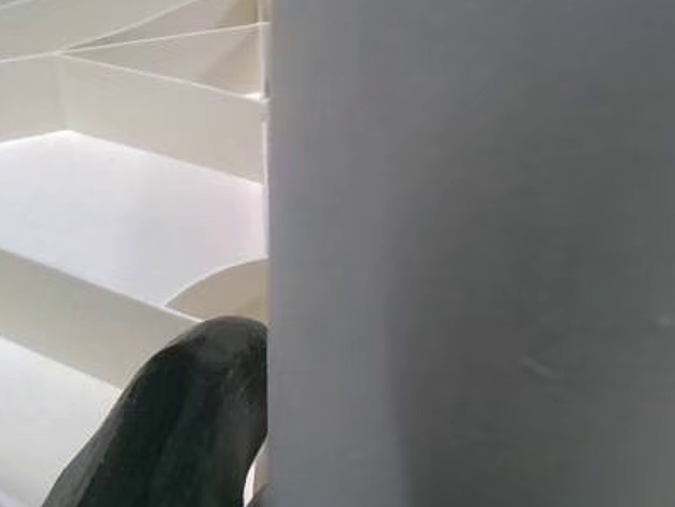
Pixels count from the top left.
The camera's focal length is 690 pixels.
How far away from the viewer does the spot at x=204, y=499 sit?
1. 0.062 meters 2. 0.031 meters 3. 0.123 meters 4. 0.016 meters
1
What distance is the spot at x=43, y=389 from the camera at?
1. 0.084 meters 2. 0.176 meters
2
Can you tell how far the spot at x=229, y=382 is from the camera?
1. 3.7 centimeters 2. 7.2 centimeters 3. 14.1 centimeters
2
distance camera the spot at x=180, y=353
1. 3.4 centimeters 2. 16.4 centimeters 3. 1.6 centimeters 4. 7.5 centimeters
4
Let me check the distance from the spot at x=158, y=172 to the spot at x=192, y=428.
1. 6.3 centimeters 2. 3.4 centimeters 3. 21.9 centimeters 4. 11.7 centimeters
3
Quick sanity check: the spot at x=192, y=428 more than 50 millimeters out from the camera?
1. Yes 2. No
1
